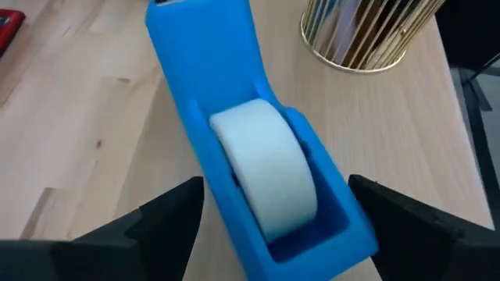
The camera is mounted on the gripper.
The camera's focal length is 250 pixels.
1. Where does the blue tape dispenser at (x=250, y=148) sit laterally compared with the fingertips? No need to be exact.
left: 1 cm
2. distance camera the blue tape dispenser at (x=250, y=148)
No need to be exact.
~8 cm
